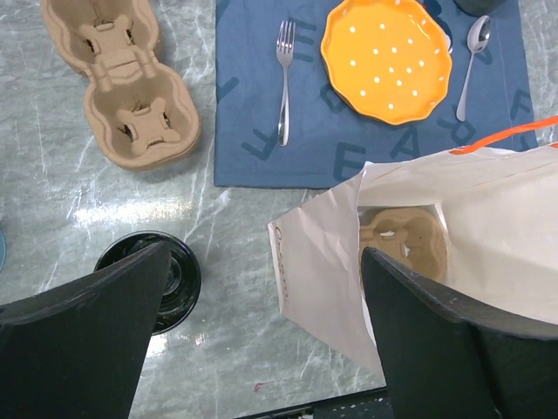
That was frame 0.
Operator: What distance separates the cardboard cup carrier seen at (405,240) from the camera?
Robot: 45.4 cm
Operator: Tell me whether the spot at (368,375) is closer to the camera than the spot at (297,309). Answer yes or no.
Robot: no
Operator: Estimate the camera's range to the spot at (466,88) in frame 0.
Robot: 51.5 cm
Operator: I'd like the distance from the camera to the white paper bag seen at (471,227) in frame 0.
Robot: 38.4 cm
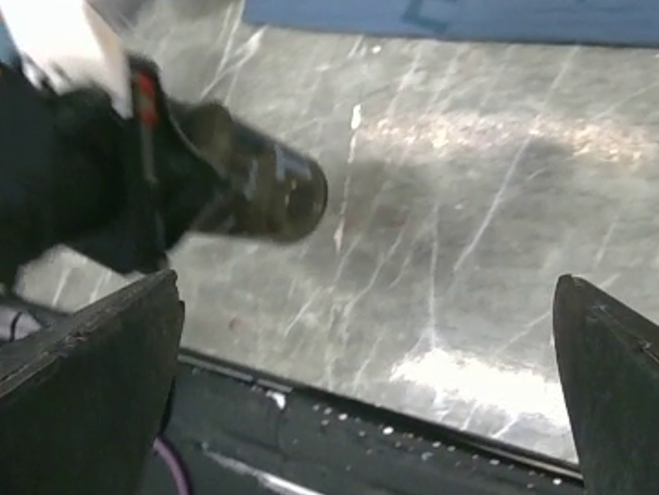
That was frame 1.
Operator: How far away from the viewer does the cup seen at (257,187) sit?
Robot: 43.4 cm
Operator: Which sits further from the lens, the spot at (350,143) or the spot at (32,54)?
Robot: the spot at (350,143)
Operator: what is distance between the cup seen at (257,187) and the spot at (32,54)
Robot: 17.4 cm
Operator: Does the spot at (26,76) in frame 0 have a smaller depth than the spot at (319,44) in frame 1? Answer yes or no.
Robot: yes
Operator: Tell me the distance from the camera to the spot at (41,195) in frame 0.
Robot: 37.8 cm
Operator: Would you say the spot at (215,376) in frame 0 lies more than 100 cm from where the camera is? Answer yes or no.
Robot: no
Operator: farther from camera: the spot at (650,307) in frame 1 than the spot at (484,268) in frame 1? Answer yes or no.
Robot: no
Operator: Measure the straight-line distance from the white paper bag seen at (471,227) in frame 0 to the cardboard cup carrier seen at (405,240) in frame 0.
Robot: 8.8 cm
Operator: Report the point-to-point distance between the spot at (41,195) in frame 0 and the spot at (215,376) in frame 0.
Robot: 28.6 cm
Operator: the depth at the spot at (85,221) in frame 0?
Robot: 38.6 cm
